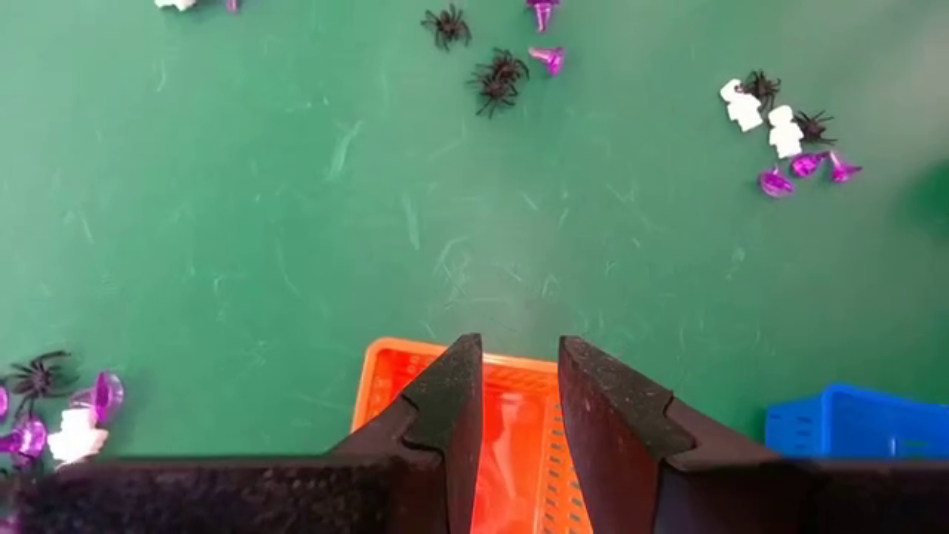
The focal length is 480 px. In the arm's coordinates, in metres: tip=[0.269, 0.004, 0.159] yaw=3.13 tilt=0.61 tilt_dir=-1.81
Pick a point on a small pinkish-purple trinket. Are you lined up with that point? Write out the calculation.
Small pinkish-purple trinket: at (549, 57)
Where the gripper would land if lowered straight down: (452, 377)
Gap right in the picture ≈ 0.062 m
Gap up in the picture ≈ 0.205 m
Picture right, in the arm's axes = (cos(yaw), sin(yaw)) = (cos(3.13), sin(3.13)) = (-1.000, 0.012)
Picture up, in the arm's axes = (-sin(yaw), cos(yaw)) = (-0.012, -1.000)
Move = gap right · picture right + gap up · picture up = 0.062 · (-1.000, 0.012) + 0.205 · (-0.012, -1.000) = (-0.064, -0.204) m
Target = tip + move = (0.269, 0.004) + (-0.064, -0.204) = (0.205, -0.200) m
Distance to move = √((-0.064)² + (-0.204)²) = 0.214 m
Lined up (within 0.02 m)? 0.214 ≥ 0.02, so no
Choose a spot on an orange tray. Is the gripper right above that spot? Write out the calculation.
Orange tray: at (528, 499)
Where the gripper would land if lowered straight down: (452, 377)
Gap right in the picture ≈ 0.041 m
Gap up in the picture ≈ -0.065 m
Picture right, in the arm's axes = (cos(yaw), sin(yaw)) = (cos(3.13), sin(3.13)) = (-1.000, 0.012)
Picture up, in the arm's axes = (-sin(yaw), cos(yaw)) = (-0.012, -1.000)
Move = gap right · picture right + gap up · picture up = 0.041 · (-1.000, 0.012) + (-0.065) · (-0.012, -1.000) = (-0.040, 0.065) m
Target = tip + move = (0.269, 0.004) + (-0.040, 0.065) = (0.229, 0.069) m
Distance to move = √((-0.040)² + 0.065²) = 0.076 m
Lined up (within 0.02 m)? 0.076 ≥ 0.02, so no
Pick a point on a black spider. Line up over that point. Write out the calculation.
Black spider: at (450, 27)
Where the gripper would land if lowered straight down: (452, 377)
Gap right in the picture ≈ -0.005 m
Gap up in the picture ≈ 0.220 m
Picture right, in the arm's axes = (cos(yaw), sin(yaw)) = (cos(3.13), sin(3.13)) = (-1.000, 0.012)
Picture up, in the arm's axes = (-sin(yaw), cos(yaw)) = (-0.012, -1.000)
Move = gap right · picture right + gap up · picture up = -0.005 · (-1.000, 0.012) + 0.220 · (-0.012, -1.000) = (0.002, -0.220) m
Target = tip + move = (0.269, 0.004) + (0.002, -0.220) = (0.271, -0.216) m
Distance to move = √(0.002² + (-0.220)²) = 0.220 m
Lined up before the move (within 0.02 m)? 0.220 ≥ 0.02, so no
